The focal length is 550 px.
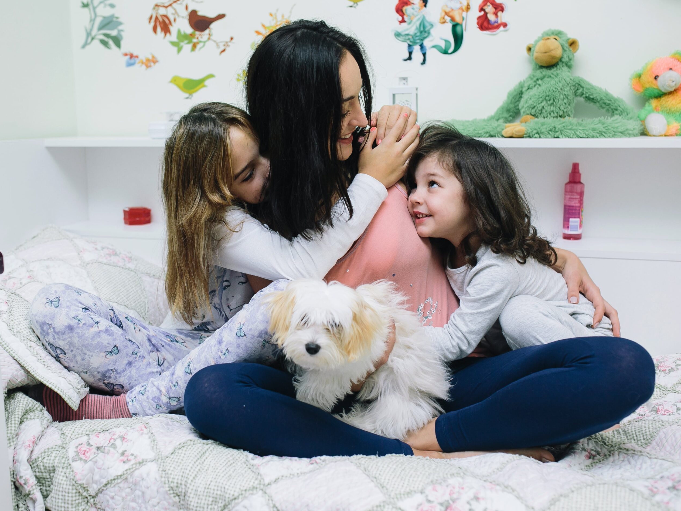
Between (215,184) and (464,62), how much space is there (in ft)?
3.15

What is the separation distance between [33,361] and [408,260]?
0.74 meters

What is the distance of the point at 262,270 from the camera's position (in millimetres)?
1071

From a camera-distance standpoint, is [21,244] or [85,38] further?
[85,38]

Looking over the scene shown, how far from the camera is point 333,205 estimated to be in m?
1.08

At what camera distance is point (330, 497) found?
79 cm

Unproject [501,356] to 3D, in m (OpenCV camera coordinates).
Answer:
(0.31, 0.19, 1.06)

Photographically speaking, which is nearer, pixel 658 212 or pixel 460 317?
pixel 460 317

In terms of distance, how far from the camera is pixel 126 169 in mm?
2026

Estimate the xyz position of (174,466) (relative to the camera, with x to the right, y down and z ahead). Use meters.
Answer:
(-0.26, 0.33, 0.87)

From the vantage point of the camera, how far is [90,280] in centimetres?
145

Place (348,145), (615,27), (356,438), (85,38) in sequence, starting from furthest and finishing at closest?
(85,38) → (615,27) → (348,145) → (356,438)

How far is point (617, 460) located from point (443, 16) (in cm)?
127

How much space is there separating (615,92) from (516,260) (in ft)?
2.60

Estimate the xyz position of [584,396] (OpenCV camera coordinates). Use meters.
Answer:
(0.37, 0.22, 0.85)

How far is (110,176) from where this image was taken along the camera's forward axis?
6.75ft

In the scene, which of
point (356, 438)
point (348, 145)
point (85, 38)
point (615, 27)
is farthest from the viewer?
point (85, 38)

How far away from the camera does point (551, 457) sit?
95cm

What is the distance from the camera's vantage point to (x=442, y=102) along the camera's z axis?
1.69m

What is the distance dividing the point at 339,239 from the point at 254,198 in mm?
199

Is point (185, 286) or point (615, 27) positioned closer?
point (185, 286)

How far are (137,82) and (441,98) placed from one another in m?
1.07

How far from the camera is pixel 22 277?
1347mm
